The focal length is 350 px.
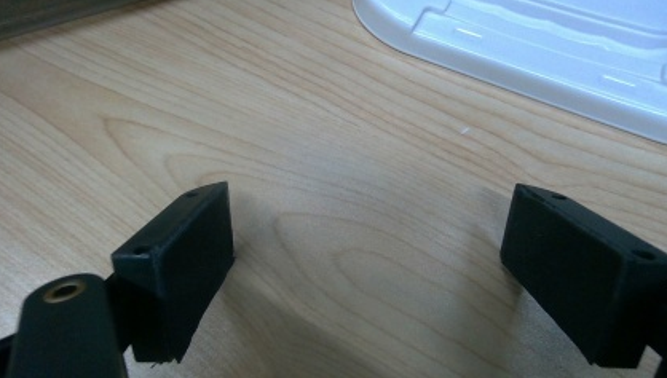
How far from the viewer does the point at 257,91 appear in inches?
5.15

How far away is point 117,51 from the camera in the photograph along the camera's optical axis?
14.1 cm

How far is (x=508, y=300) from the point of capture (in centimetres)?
9.5

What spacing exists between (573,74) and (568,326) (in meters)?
0.097

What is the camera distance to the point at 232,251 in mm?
100

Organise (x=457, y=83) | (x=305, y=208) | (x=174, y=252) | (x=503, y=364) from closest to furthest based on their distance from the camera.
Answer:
(x=174, y=252)
(x=503, y=364)
(x=305, y=208)
(x=457, y=83)

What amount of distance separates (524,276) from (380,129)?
0.064 metres

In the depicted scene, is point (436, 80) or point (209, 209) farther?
point (436, 80)

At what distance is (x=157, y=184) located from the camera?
0.113 metres

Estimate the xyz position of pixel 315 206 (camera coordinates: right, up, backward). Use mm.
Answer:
(-6, -5, -109)

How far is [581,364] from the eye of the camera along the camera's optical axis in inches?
3.45

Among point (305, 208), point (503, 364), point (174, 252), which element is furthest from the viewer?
point (305, 208)

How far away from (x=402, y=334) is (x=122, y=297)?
0.066 metres

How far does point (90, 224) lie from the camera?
0.348 ft

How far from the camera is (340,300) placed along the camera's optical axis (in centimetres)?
9.5

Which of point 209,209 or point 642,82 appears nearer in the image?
point 209,209

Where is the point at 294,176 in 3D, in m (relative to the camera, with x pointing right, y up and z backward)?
(-0.013, 0.004, -0.114)

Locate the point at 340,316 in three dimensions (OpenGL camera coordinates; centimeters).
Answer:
(0.2, -3.4, -9.3)

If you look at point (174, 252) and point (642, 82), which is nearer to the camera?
point (174, 252)

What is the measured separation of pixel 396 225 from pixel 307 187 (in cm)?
3.1

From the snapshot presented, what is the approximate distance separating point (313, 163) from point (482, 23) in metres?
0.089

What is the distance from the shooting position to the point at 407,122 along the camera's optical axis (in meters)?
0.124

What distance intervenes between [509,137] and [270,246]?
8.9 centimetres
